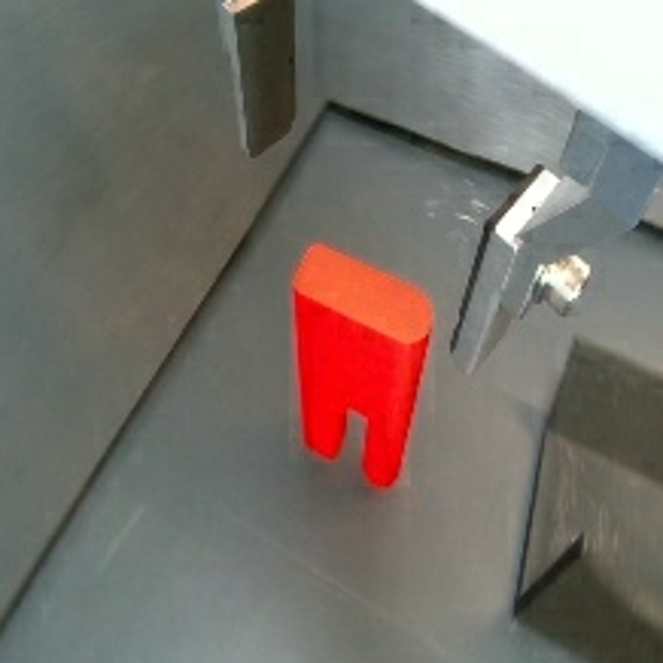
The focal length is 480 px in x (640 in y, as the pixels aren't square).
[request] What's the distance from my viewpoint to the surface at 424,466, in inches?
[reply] 10.0 inches
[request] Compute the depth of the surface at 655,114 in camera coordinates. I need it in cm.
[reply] 6.5 centimetres
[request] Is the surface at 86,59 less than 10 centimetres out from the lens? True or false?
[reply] false
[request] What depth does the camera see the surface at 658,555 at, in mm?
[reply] 228 millimetres
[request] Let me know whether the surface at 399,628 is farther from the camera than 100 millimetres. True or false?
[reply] true
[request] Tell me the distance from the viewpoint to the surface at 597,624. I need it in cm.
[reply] 18.5 centimetres
